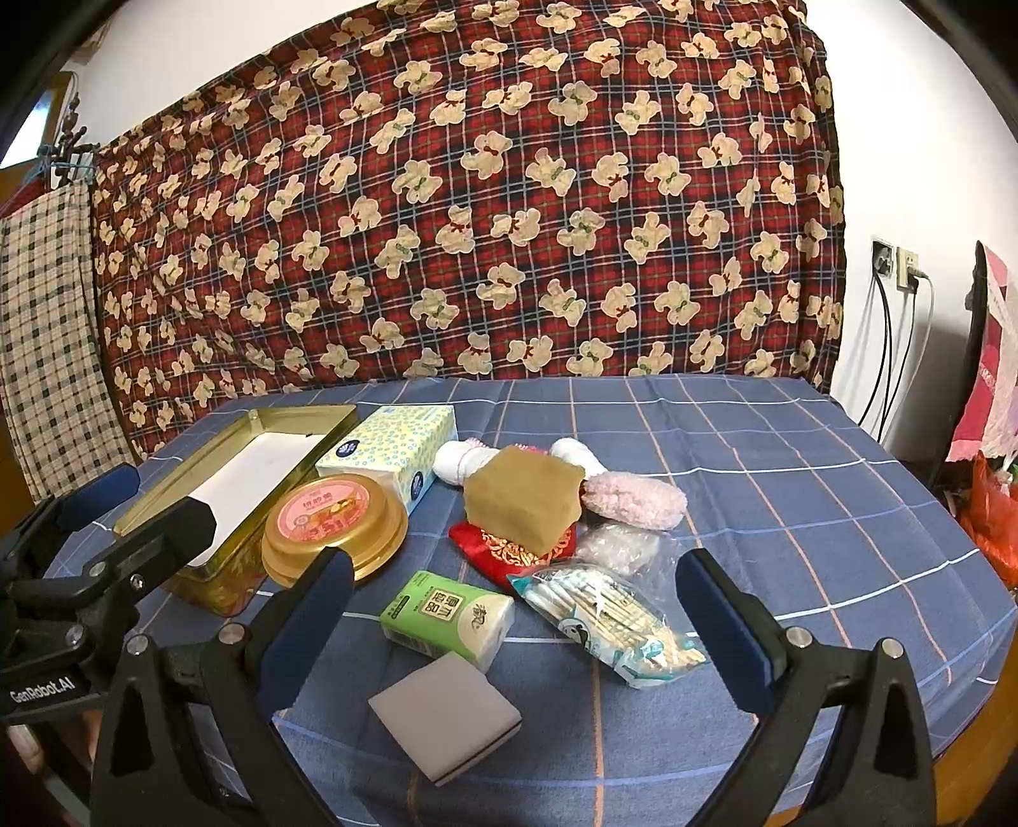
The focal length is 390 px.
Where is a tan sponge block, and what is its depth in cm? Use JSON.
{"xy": [525, 498], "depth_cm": 23.4}
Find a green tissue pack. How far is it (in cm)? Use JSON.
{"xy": [436, 616], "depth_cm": 20.5}
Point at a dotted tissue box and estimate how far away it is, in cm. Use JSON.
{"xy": [394, 446], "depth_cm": 33.4}
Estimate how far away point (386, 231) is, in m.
0.508
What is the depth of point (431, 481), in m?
0.369
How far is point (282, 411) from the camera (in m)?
0.462
